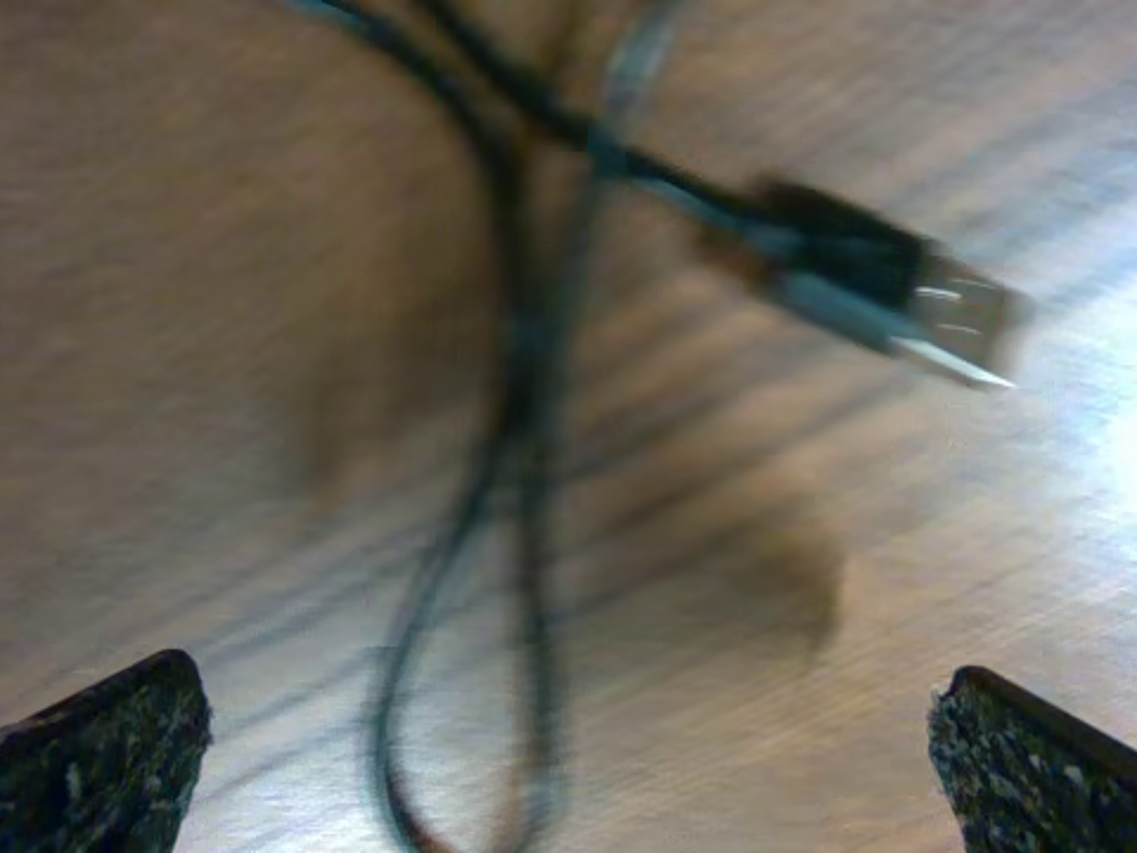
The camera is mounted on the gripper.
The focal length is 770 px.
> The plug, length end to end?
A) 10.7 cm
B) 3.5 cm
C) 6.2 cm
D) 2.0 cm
B
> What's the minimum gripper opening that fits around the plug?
1.5 cm.
